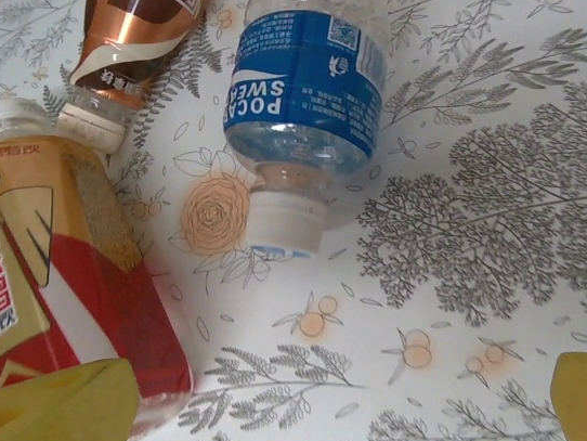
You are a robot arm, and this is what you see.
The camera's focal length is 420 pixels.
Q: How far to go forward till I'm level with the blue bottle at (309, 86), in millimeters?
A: Looks like 86 mm.
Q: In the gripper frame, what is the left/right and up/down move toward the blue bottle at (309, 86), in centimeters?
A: The alignment correction needed for the blue bottle at (309, 86) in the tool frame is 1.1 cm to the left and 4.9 cm up.
